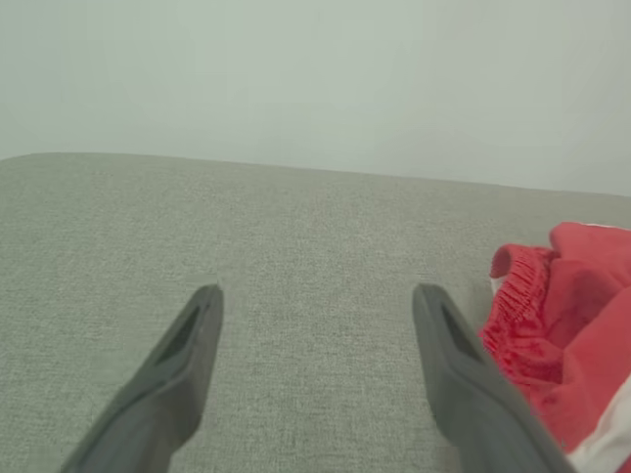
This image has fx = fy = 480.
1. So how far away from us is the spot at <212, 20> in this picture?
I'd say 23.1 in.
2. How far away does the spot at <182, 41> sit from the point where this was shot?
That's 23.5 in.
3. Report the depth difference of the spot at <120, 181> with respect to the spot at <309, 320>.
Around 5.9 in deeper.
4. Is the camera closer to the spot at <10, 382> than to the spot at <450, 26>? Answer yes or no.
yes
5. For this image, determine the depth of the spot at <89, 36>.
The depth is 23.2 in.
